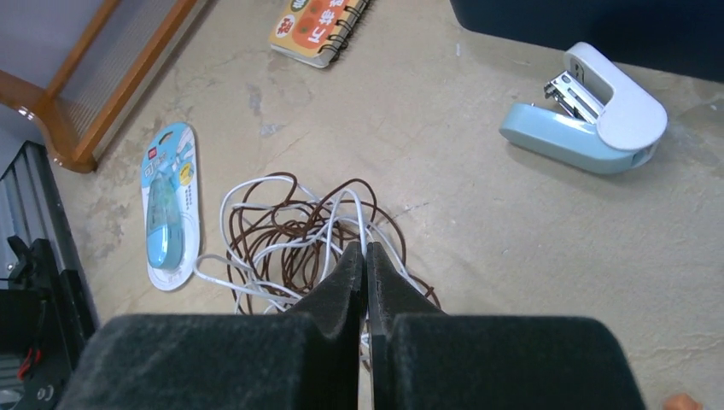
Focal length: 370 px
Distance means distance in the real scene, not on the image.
The segment joining the spot at column 370, row 24 and the spot at column 267, row 238 has a length of 18.0 centimeters.
distance from the spot at column 645, row 351 to the spot at column 704, row 227 is roughly 6.0 centimeters
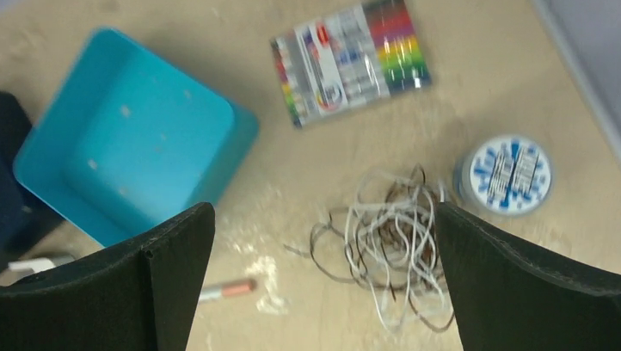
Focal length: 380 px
The segment joining the spot at column 483, row 289 and the spot at column 56, row 43 has a length of 53.6 centimeters.
distance from the spot at column 609, row 124 to the spot at column 224, row 159 is roughly 36.1 centimeters
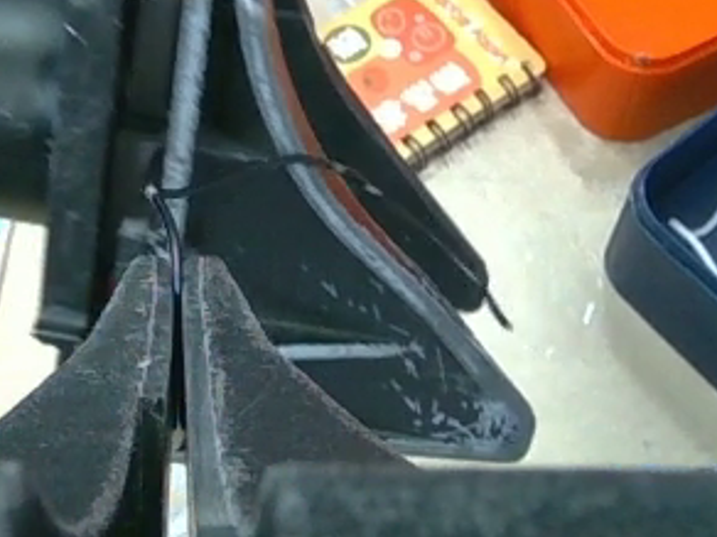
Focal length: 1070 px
The segment joining the spot at column 389, row 128 and the spot at column 342, row 131 has a length of 19.9 centimeters.
distance from the spot at column 151, row 346 to the spot at column 472, row 346 is roughly 11.6 centimeters
